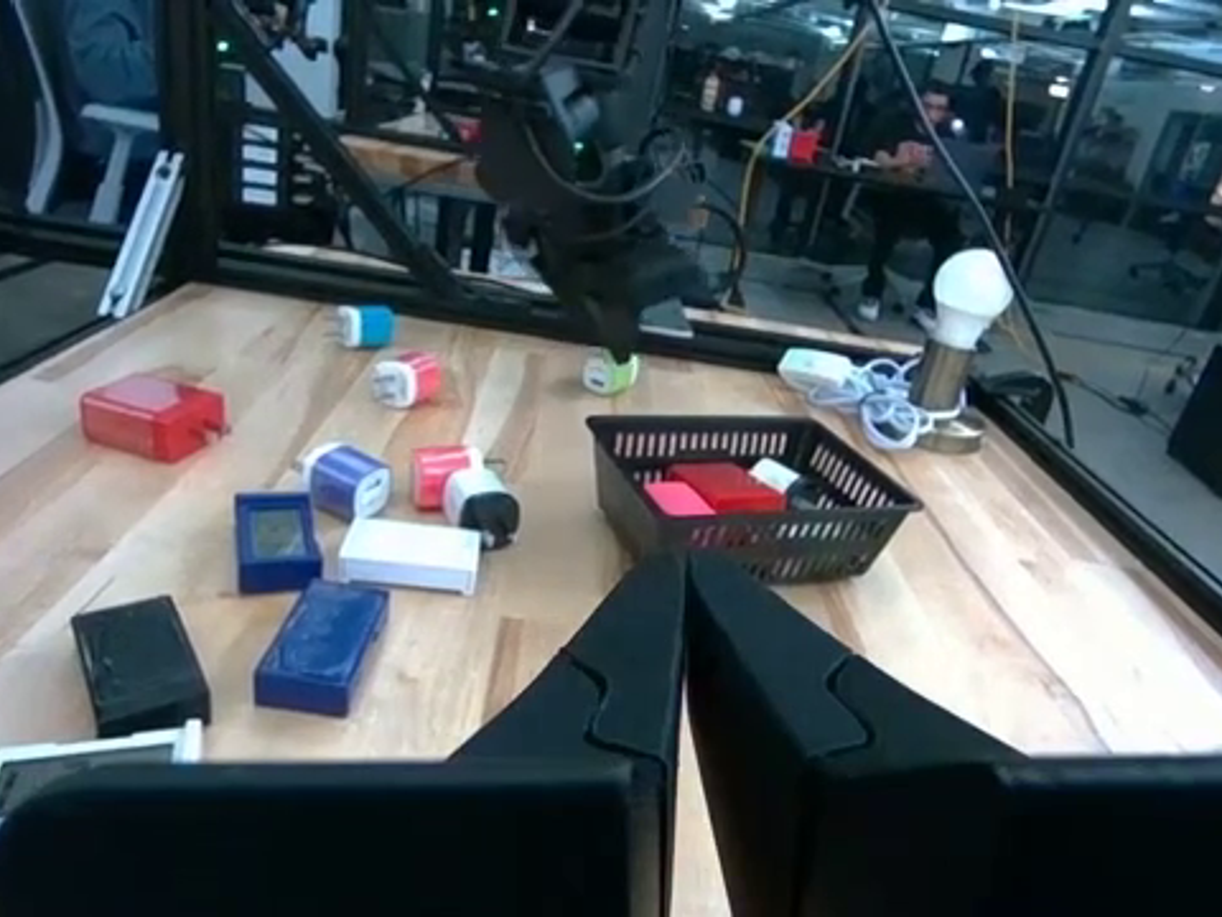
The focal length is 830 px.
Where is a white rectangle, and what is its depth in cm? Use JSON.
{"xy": [416, 556], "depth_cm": 38.2}
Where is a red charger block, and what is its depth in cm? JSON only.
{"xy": [151, 416], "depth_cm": 43.8}
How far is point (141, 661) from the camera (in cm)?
29.3
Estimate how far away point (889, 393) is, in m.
0.674
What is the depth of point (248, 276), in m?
0.724
